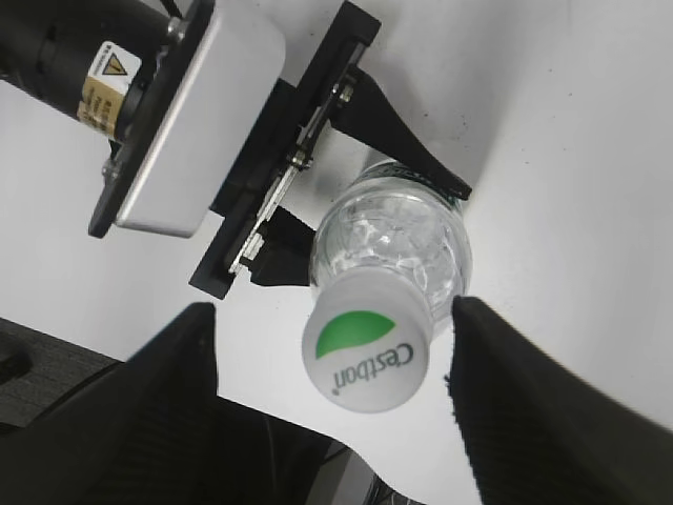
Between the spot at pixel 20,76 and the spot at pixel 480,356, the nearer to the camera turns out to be the spot at pixel 480,356.
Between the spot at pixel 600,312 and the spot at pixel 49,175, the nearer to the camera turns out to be the spot at pixel 600,312.
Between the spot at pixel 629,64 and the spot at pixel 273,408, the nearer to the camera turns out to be the spot at pixel 629,64.
